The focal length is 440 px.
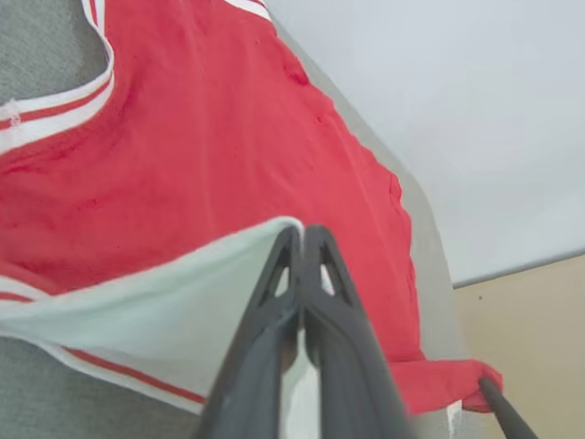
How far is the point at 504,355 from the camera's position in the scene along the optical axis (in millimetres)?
1353

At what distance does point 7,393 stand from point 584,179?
1.235 meters

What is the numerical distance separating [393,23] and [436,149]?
0.334 metres

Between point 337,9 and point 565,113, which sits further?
point 565,113

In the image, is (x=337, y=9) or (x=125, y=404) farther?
(x=337, y=9)

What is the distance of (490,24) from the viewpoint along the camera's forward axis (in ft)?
2.327

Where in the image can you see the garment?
(189, 147)

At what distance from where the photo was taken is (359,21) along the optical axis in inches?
26.90

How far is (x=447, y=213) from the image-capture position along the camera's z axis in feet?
3.718

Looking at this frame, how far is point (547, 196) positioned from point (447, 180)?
30.7cm

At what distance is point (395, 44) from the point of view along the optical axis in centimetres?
72.4

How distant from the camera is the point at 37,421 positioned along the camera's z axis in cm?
17.4

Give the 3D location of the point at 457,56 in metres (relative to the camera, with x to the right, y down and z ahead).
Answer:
(0.288, -0.284, 0.753)

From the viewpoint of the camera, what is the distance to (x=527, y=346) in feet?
4.335

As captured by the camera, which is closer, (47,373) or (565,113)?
(47,373)

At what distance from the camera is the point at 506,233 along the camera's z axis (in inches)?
48.98

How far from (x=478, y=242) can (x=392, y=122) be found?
59.9cm

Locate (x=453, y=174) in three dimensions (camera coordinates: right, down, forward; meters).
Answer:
(0.377, -0.104, 1.011)
